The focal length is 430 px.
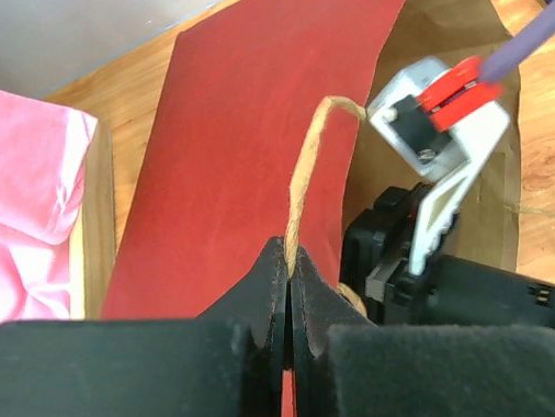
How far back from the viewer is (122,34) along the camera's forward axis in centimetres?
51.0

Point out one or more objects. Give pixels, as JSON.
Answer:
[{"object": "thin twisted handle", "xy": [304, 168]}]

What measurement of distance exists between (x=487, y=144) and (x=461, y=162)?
0.012 metres

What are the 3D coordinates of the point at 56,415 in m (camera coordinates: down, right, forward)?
(0.015, -0.016, 0.031)

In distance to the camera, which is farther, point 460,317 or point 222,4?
point 222,4

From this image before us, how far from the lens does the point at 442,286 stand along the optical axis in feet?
0.594

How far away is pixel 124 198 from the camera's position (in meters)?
0.496

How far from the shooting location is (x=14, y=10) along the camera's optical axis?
437mm

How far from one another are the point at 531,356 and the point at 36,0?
20.87 inches

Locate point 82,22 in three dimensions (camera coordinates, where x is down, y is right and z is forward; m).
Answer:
(-0.208, -0.217, 0.476)

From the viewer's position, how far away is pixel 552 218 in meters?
0.370

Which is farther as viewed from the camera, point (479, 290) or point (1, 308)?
point (1, 308)

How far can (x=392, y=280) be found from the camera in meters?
0.165

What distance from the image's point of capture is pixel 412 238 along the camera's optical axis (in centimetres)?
17.9

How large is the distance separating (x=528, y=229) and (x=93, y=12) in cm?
49.6

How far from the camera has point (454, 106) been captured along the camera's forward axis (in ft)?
0.473

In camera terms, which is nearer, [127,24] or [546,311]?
[546,311]
